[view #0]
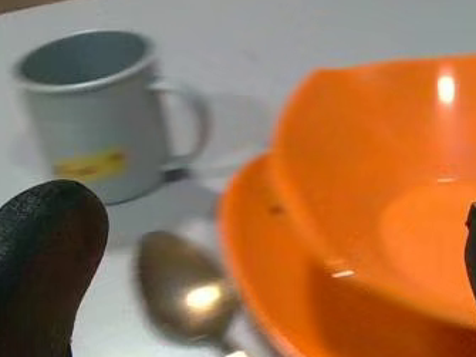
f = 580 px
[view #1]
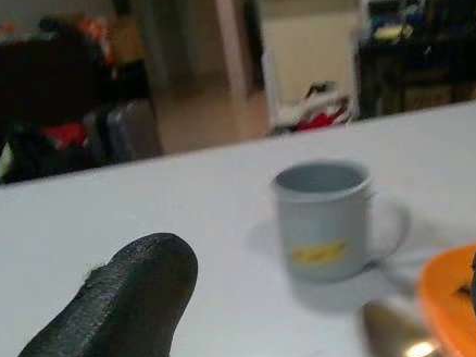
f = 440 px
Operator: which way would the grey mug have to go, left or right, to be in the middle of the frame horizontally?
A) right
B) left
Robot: B) left
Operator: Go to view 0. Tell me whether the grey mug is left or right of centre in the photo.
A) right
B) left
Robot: B) left
